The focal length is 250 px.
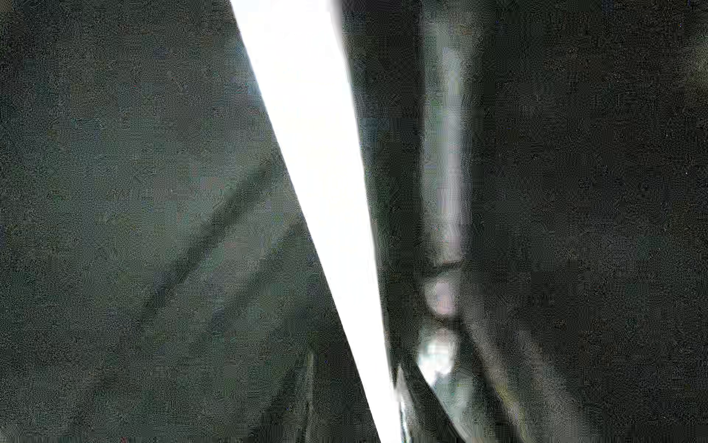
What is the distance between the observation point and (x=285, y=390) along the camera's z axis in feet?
0.238

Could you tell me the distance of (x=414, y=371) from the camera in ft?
0.263

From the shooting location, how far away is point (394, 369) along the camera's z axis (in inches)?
3.79

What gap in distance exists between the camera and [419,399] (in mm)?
69

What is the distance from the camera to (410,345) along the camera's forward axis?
4.08 inches
